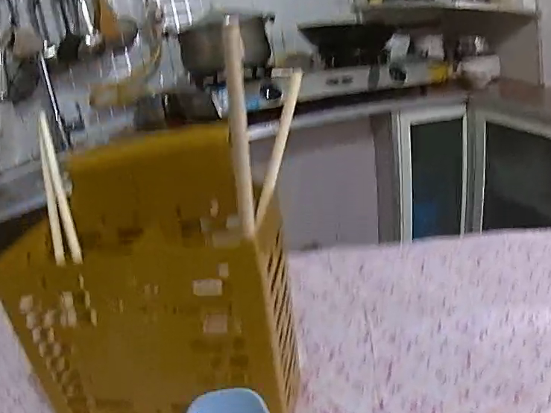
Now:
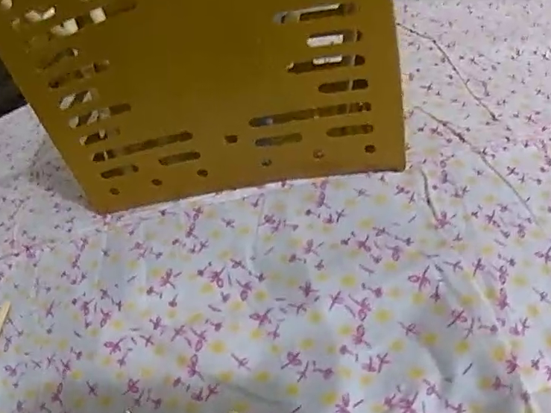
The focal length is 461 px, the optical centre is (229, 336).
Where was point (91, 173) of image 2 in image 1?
[65, 408]
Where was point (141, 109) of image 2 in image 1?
[99, 381]
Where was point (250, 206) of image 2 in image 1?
out of view
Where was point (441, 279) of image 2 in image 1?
out of view
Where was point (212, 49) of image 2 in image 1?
[145, 357]
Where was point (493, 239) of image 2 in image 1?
out of view
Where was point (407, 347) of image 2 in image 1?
out of view
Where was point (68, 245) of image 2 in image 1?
out of view
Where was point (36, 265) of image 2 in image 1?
out of view
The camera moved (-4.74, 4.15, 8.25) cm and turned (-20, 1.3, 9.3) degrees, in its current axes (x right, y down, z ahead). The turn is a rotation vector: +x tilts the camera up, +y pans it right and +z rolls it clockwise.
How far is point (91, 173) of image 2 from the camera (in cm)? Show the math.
In image 1: (65, 408)
Lens distortion: too large to triangulate
Depth ~ 19.9 cm
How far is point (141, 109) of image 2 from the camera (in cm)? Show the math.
In image 1: (99, 381)
Lens distortion: too large to triangulate
Depth ~ 16.8 cm
